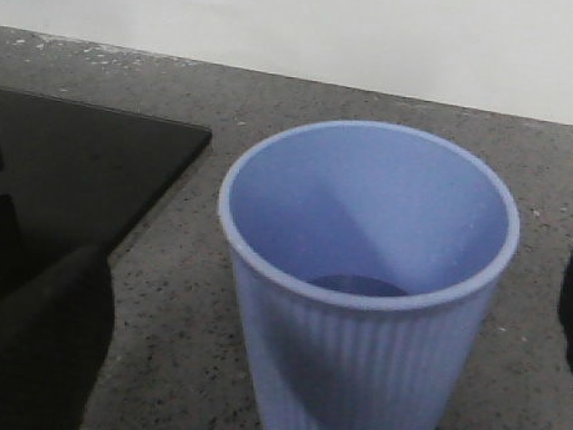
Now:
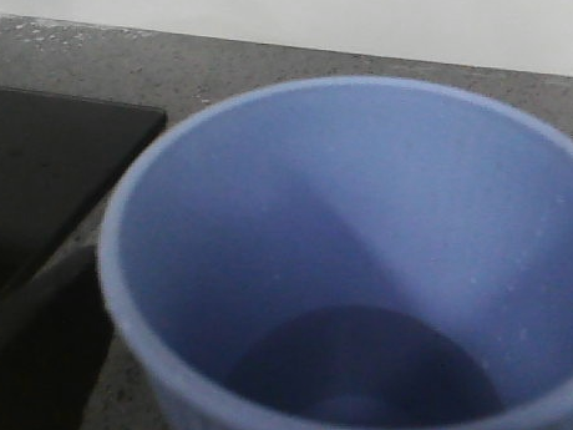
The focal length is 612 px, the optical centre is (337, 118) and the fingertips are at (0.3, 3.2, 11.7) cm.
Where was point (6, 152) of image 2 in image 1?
[88, 157]
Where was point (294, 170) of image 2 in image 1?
[322, 179]
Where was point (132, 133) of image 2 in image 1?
[186, 147]
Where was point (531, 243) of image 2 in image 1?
[466, 232]
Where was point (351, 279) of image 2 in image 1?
[349, 256]
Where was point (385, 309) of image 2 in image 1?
[370, 278]
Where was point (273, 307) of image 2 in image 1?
[298, 269]
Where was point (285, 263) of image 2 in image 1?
[308, 242]
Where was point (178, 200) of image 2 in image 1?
[250, 195]
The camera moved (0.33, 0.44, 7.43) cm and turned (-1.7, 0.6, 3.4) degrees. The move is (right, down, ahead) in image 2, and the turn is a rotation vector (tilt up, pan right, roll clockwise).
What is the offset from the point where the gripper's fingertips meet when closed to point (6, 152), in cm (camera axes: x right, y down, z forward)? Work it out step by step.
Match in image 1: (88, 157)
Lens distortion: small
Without the rotation = (88, 157) rotated by (1.7, -0.6, -3.4) degrees = (83, 154)
Parallax in x = 83 - 6 = 77 px
Pixels from centre = 83 - 337 = -254 px
Depth = (focal length · move right - pixels from centre · move ahead) / parallax = (612 · 0.33 - (-254) · 7.43) / 77 = (201.96 - (-1887.22)) / 77 = 2089.18 / 77 = 27.1 cm
Right of the camera ≈ -14.5 cm
Down from the camera ≈ 1.5 cm
From the fingertips = (right, down, depth) - fingertips = (-14.5, 1.5, 27.1) - (0.3, 3.2, 11.7) = (-14.8, -1.7, 15.4) cm
Is that point where the fingertips would close? no
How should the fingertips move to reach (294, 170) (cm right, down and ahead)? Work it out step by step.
Match in image 1: (322, 179)
Lens distortion: small
Without the rotation = (322, 179) rotated by (1.7, -0.6, -3.4) degrees = (319, 162)
Parallax in x = 319 - 294 = 25 px
Pixels from centre = 319 - 337 = -18 px
Depth = (focal length · move right - pixels from centre · move ahead) / parallax = (612 · 0.33 - (-18) · 7.43) / 25 = (201.96 - (-133.74)) / 25 = 335.7 / 25 = 13.4 cm
Right of the camera = (x - centre x) · depth / focal length = (294 - 337) · 13.4 / 612 = -0.9 cm
Down from the camera = (y - centre y) · depth / focal length = (170 - 118) · 13.4 / 612 = 1.1 cm
From the fingertips = (right, down, depth) - fingertips = (-0.9, 1.1, 13.4) - (0.3, 3.2, 11.7) = (-1.2, -2.1, 1.7) cm
Is that point where the fingertips would close? no
